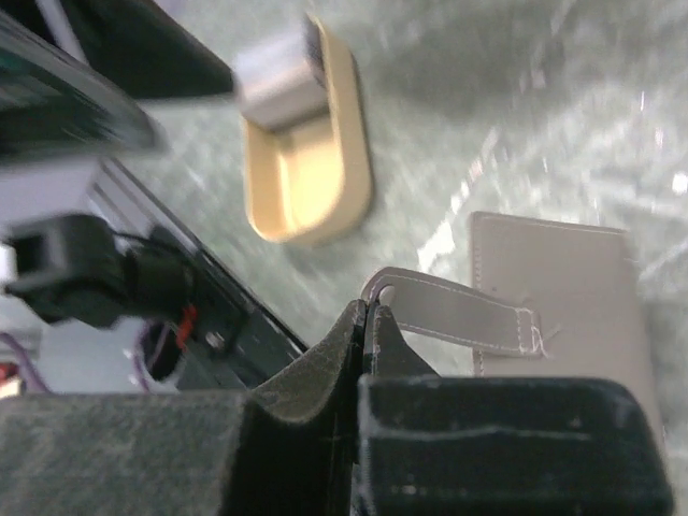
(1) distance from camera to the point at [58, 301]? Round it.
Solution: It's 38 centimetres away.
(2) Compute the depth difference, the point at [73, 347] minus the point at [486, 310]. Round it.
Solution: Depth difference is 48 centimetres.
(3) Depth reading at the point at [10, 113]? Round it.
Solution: That's 17 centimetres.
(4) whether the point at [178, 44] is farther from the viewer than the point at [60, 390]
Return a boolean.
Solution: False
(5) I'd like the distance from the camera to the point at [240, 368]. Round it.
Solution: The point at [240, 368] sits about 43 centimetres away.
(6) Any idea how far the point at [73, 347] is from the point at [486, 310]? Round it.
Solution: Just about 64 centimetres.
